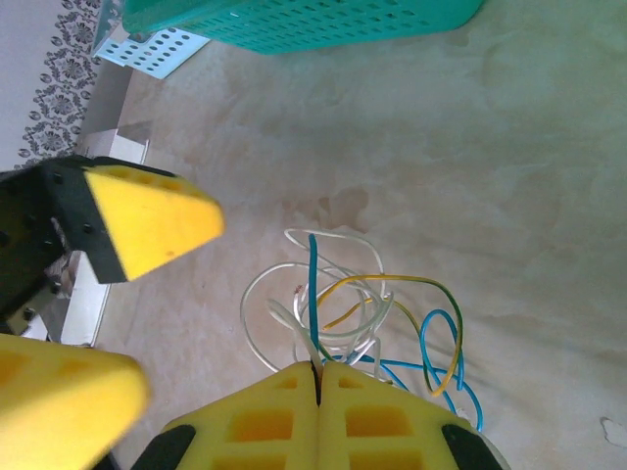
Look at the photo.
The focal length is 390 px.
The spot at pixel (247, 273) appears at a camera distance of 287 millimeters.
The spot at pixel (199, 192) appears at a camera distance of 180 millimeters.
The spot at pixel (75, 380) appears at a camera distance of 80 millimeters.
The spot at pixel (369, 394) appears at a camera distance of 75 millimeters.
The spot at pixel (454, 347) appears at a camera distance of 170 millimeters.
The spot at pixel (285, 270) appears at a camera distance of 258 millimeters.
